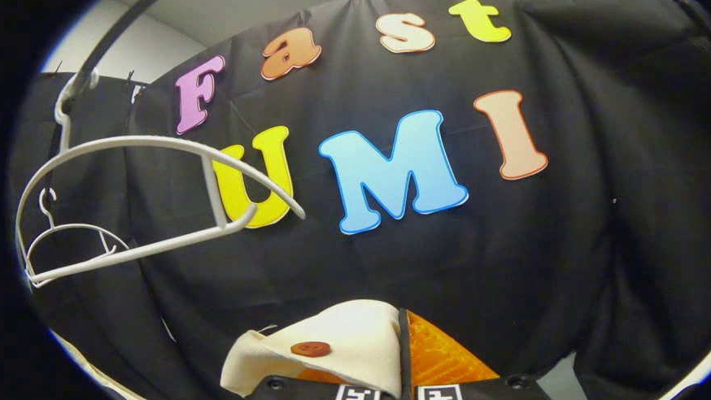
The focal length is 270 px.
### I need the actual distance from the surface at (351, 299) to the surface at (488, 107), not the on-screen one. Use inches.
approximately 29 inches

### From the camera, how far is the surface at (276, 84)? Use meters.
approximately 0.75 meters

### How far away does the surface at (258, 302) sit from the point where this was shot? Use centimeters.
approximately 71 centimeters

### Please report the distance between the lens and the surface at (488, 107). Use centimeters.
approximately 63 centimeters

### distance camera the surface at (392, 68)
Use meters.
approximately 0.69 meters

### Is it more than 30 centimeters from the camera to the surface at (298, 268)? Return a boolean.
true

